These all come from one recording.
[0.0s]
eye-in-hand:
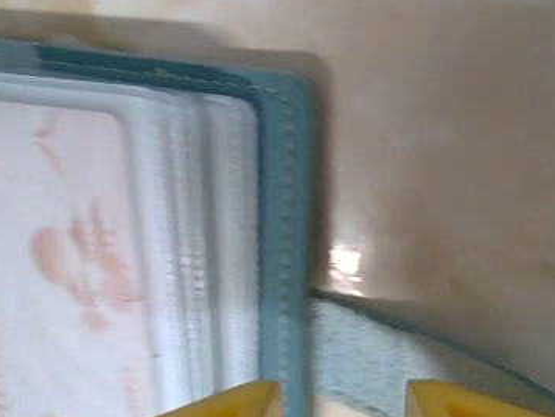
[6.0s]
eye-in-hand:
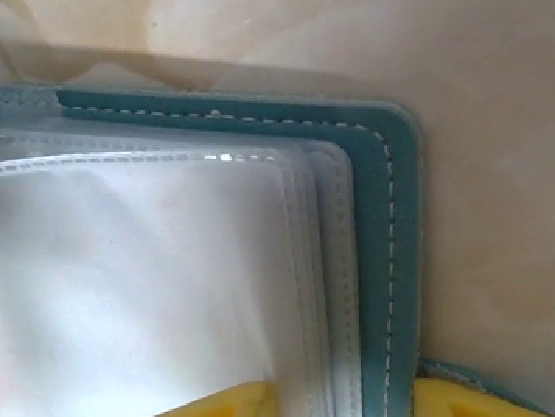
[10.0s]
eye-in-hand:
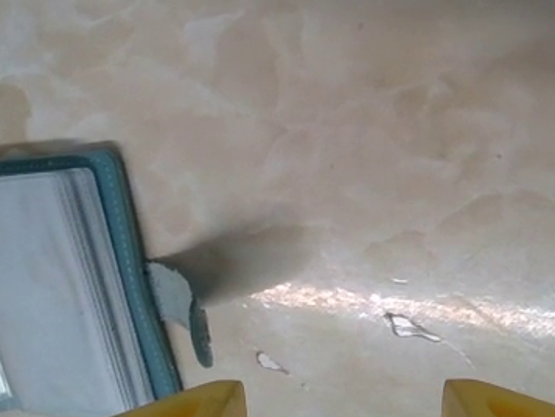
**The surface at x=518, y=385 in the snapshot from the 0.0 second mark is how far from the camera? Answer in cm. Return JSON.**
{"result_cm": 10.0}

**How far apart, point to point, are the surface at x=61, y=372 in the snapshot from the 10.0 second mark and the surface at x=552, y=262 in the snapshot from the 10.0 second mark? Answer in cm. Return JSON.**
{"result_cm": 17.9}

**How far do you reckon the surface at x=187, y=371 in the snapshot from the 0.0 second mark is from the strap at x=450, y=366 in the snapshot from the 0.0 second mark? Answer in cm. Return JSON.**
{"result_cm": 4.8}

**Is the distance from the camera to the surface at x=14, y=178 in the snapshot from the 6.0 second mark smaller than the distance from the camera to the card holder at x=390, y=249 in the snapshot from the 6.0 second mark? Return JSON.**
{"result": false}

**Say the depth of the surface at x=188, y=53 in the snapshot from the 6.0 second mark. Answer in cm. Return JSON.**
{"result_cm": 8.8}

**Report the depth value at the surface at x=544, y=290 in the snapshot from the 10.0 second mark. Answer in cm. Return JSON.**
{"result_cm": 15.7}

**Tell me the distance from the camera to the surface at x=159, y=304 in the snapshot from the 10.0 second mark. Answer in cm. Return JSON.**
{"result_cm": 21.9}

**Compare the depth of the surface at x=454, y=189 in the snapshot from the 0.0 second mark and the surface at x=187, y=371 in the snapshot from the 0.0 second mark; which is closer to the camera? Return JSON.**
{"result": "surface at x=454, y=189 in the snapshot from the 0.0 second mark"}

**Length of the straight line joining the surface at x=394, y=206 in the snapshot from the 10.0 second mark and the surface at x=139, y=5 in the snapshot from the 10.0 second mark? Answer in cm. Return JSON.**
{"result_cm": 9.7}

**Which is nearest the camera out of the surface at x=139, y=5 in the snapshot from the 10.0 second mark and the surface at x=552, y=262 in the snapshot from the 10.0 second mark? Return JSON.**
{"result": "surface at x=552, y=262 in the snapshot from the 10.0 second mark"}

